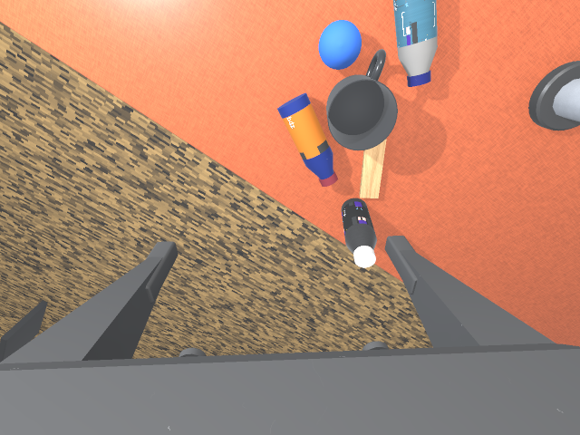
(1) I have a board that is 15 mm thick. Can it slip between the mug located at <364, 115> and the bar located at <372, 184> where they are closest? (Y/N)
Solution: N.
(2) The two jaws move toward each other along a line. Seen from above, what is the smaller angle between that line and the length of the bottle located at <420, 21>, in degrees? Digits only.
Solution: 74
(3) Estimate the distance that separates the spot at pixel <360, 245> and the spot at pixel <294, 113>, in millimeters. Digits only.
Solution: 213
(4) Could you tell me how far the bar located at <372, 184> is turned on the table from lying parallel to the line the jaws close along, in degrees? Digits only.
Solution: 88
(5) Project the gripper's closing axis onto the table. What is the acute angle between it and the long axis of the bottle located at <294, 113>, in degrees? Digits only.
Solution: 63
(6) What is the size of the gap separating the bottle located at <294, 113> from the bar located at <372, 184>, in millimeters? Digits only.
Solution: 43
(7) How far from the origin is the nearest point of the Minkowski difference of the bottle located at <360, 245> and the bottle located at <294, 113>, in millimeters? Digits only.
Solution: 57
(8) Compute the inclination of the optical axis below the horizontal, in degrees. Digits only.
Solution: 59
